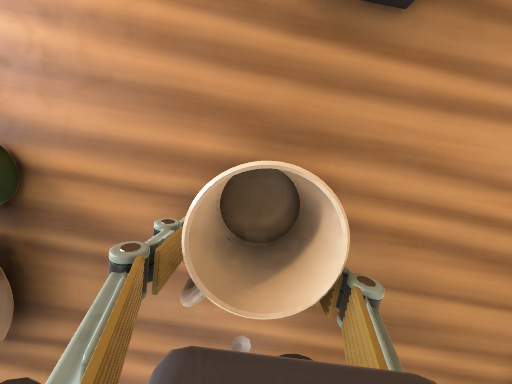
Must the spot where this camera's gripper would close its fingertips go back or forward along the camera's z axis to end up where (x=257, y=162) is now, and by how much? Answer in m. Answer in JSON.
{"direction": "back", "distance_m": 0.095}

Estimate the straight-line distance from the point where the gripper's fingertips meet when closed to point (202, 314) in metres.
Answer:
0.118

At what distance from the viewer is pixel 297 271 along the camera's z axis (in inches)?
5.85

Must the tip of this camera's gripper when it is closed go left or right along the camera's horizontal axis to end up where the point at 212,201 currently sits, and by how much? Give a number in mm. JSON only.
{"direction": "left", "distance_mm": 29}

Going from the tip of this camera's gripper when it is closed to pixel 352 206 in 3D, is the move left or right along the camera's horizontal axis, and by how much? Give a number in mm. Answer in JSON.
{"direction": "right", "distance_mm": 112}

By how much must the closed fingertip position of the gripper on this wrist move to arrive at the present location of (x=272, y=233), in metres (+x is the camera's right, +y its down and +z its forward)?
(0.025, -0.004, 0.013)

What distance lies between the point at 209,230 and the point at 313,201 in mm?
86

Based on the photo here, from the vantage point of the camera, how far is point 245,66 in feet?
0.623

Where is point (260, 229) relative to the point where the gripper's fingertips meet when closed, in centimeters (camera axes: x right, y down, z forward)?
(1.2, -0.9, 1.2)

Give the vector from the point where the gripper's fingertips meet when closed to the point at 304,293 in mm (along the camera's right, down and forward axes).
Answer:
(38, 16, -73)

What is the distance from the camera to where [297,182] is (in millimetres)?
175

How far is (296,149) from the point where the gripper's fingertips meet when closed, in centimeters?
10.5

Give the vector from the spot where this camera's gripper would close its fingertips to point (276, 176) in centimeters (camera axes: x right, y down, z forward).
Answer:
(2.8, -6.5, 0.3)

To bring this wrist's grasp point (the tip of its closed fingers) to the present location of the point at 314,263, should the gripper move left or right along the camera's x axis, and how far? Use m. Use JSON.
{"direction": "right", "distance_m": 0.048}

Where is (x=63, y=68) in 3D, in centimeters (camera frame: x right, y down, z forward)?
(-18.3, -11.7, 18.8)

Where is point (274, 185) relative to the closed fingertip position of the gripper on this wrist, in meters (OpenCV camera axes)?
(0.026, -0.056, 0.005)

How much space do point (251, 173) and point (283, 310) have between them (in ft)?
0.406

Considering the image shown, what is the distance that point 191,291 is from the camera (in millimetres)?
133

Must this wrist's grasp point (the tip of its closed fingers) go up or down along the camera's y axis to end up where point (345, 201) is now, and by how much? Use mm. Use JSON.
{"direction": "up", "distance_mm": 39}

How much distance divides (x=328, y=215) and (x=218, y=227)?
3.99 inches
